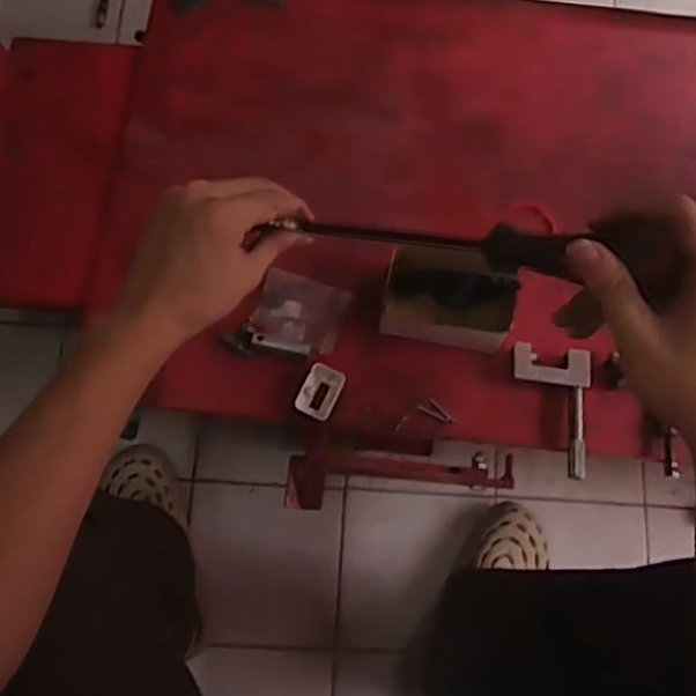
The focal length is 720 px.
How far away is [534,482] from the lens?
3.152 feet

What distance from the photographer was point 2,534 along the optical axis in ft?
1.19

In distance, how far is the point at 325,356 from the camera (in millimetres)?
808

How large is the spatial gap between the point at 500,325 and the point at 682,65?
467mm

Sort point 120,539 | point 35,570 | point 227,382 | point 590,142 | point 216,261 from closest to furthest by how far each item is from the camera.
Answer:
1. point 35,570
2. point 216,261
3. point 120,539
4. point 227,382
5. point 590,142

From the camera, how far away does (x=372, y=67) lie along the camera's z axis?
92.8cm

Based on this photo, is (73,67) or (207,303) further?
(73,67)

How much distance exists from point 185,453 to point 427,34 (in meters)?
0.64

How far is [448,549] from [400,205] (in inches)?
17.00

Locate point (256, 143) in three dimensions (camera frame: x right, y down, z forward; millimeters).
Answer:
(-110, -245, 869)

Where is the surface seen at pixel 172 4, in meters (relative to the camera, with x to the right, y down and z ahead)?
(-0.225, -0.443, 0.933)

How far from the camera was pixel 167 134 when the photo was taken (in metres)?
0.86

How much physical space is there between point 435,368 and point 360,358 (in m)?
0.09

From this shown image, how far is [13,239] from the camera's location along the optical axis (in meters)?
0.83

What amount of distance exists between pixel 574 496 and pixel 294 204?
645mm

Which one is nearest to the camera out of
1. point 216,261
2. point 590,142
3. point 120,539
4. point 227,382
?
point 216,261

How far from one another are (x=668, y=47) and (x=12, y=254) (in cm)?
86.0

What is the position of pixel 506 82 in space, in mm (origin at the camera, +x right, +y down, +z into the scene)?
(203, -339, 925)

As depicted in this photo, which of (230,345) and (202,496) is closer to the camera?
(230,345)

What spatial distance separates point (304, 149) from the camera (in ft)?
2.88

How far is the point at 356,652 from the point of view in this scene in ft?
2.87

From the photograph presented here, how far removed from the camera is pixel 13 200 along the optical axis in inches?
32.46

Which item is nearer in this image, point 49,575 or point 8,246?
point 49,575
